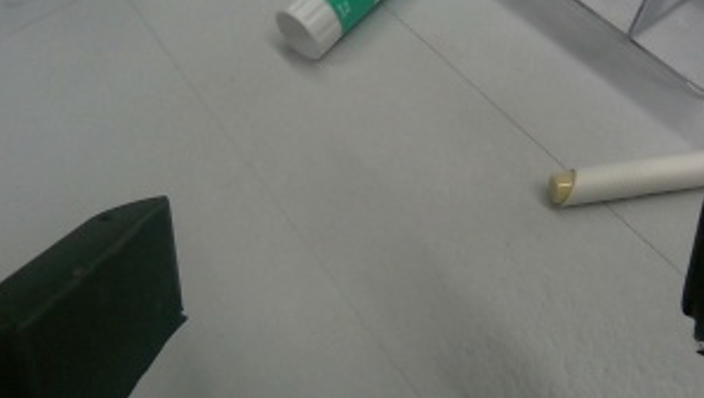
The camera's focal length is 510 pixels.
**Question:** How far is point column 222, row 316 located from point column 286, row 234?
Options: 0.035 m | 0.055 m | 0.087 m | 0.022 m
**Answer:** 0.035 m

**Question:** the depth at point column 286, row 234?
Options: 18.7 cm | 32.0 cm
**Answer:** 18.7 cm

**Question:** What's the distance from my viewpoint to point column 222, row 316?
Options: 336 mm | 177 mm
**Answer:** 177 mm

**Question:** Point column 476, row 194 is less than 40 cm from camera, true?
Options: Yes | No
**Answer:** Yes

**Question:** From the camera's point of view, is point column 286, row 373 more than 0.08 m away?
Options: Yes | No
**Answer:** Yes

